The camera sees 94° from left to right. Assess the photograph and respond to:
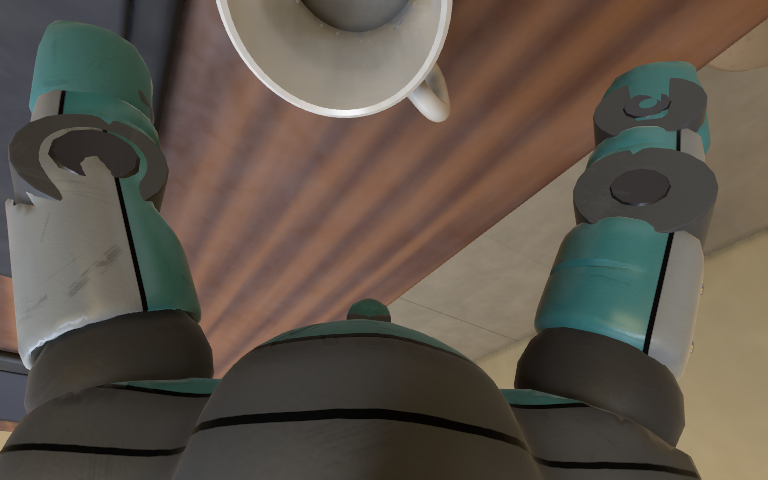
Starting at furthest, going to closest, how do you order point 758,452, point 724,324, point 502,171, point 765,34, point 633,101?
point 724,324 → point 758,452 → point 765,34 → point 502,171 → point 633,101

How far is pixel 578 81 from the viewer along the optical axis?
9.79 inches

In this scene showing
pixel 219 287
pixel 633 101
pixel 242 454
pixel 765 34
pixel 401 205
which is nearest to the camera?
pixel 242 454

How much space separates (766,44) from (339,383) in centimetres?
103.9

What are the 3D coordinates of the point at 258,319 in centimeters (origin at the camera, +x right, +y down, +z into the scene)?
(-18.3, 11.6, 52.1)

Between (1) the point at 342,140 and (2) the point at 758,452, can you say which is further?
(2) the point at 758,452

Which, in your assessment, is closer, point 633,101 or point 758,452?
point 633,101

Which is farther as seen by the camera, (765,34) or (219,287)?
(765,34)

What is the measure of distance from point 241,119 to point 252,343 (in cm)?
41.9

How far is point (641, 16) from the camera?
21.8 cm

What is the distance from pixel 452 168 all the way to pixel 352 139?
0.09 metres

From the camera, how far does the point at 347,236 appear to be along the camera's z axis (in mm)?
377

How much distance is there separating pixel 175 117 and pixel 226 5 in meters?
0.17

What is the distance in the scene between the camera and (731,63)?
2.300 feet

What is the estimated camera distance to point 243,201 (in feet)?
1.12

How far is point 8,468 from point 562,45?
0.952ft

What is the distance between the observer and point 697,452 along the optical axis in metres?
1.35

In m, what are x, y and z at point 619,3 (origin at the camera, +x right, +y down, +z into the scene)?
(0.140, -0.141, 0.213)

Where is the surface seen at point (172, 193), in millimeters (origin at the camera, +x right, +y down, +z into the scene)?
(-198, -44, 335)

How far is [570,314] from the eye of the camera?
61 millimetres

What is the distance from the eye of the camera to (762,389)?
4.170 ft

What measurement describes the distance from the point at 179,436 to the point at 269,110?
26.4 cm

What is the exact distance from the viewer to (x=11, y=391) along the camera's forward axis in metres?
0.72
